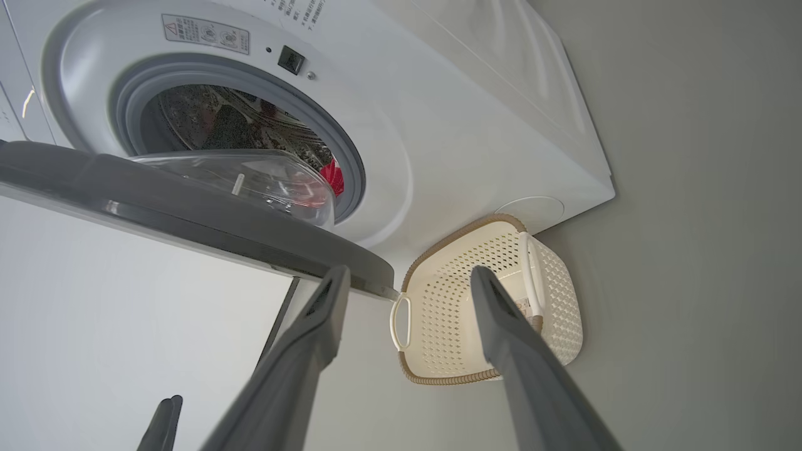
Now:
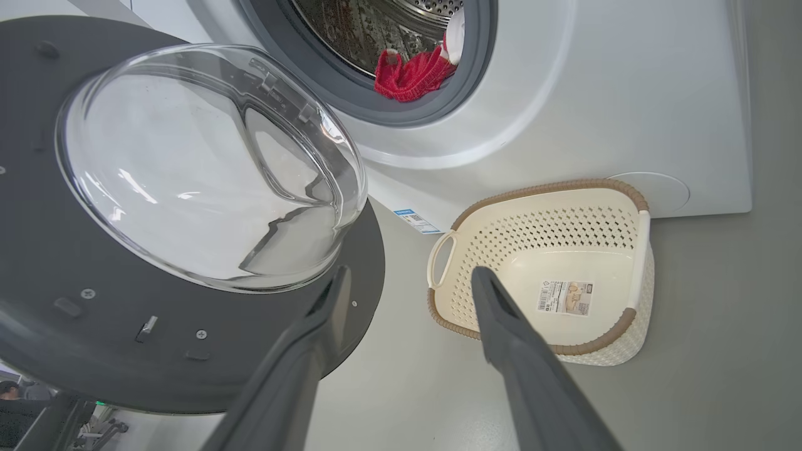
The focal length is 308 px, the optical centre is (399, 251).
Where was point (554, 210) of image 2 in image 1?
[473, 248]
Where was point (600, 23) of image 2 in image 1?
[415, 125]
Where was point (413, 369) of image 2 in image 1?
[420, 433]
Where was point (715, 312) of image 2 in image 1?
[626, 288]
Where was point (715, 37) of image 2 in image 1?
[493, 107]
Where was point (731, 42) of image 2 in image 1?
[505, 105]
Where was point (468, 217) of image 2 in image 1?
[411, 277]
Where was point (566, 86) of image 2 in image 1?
[421, 166]
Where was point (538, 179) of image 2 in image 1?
[448, 229]
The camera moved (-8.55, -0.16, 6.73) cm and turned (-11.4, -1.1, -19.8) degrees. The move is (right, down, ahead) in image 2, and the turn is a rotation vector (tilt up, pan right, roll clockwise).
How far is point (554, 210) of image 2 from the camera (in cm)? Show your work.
Same point in image 1: (473, 248)
Lens distortion: small
Without the rotation = (473, 248) rotated by (11.4, 1.1, 19.8) degrees = (487, 214)
Disparity in x = 487 - 554 = -67 px
Pixels from centre = 487 - 399 = 88 px
Depth = (focal length * move right - pixels from centre * move ahead) / disparity = (308 * (-8.55) - 88 * 6.73) / (-67) = (-2633.4 - 592.24) / (-67) = -3225.64 / (-67) = 48.1 cm
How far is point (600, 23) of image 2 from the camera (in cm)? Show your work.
Same point in image 1: (415, 125)
Lens distortion: too large to triangulate
Estimated depth ≈ 24.8 cm
